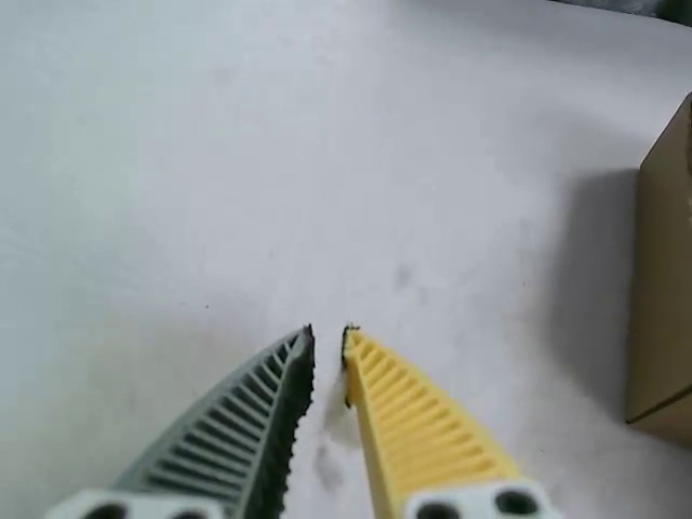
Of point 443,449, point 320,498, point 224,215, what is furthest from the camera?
point 224,215

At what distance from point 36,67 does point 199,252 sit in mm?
197

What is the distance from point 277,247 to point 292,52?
0.16 meters

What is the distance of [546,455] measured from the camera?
0.598ft

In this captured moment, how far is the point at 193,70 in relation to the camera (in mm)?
313

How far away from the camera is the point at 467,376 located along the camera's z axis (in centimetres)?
20.0

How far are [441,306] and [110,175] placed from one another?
189 mm

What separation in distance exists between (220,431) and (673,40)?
1.248 feet

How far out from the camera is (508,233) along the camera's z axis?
0.24 m

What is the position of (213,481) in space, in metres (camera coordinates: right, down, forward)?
(-0.023, 0.037, 0.084)

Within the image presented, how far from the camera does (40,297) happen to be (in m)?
0.22

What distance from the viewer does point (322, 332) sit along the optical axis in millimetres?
212

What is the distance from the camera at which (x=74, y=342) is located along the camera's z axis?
0.695 ft

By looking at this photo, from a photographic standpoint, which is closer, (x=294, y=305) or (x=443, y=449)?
(x=443, y=449)

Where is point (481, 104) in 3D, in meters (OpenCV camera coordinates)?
(0.081, -0.094, 0.292)

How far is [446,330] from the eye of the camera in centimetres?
21.1

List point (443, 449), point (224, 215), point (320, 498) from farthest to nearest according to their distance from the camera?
1. point (224, 215)
2. point (320, 498)
3. point (443, 449)

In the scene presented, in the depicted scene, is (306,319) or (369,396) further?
(306,319)

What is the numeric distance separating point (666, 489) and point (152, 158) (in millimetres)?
280

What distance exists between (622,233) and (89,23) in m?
0.37

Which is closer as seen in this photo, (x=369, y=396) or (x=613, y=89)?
(x=369, y=396)

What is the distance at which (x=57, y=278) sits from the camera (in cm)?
23.0

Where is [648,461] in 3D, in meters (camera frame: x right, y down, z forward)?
(0.112, 0.074, 0.180)
